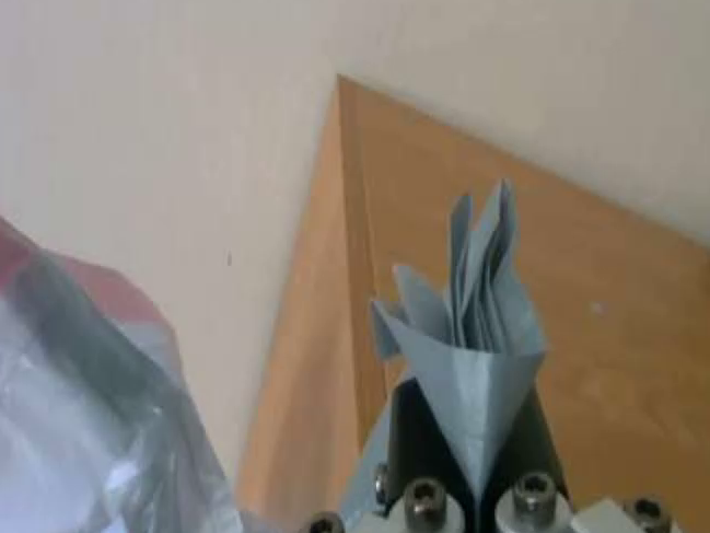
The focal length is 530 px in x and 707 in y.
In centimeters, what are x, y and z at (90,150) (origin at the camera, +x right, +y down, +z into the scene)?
(-19.3, -6.3, 42.1)

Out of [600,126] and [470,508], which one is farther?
[600,126]

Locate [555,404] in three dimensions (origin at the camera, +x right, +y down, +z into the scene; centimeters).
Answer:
(8.9, 4.6, 22.6)

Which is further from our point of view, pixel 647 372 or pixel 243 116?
pixel 243 116

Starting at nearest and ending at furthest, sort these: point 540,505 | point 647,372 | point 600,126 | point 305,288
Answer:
1. point 540,505
2. point 647,372
3. point 305,288
4. point 600,126

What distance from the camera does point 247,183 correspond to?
441mm

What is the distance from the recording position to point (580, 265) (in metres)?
0.337

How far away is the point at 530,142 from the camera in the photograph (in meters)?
0.444

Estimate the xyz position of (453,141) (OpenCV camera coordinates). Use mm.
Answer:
(76, -71, 407)

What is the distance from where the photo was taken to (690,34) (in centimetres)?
41.7

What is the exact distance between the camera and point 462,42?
15.97 inches

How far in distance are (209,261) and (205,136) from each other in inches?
3.32

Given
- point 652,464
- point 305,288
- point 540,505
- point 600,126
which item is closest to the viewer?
point 540,505

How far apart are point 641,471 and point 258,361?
1.214ft

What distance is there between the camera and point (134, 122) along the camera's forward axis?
41.4cm

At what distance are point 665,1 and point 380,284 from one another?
327 millimetres

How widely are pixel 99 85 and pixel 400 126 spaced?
213mm

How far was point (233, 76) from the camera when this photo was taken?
40.6cm

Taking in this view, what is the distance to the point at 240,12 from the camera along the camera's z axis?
387 millimetres

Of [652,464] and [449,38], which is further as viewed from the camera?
[449,38]

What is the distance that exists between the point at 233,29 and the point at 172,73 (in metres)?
0.051

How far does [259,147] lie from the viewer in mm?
430

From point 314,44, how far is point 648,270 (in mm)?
278
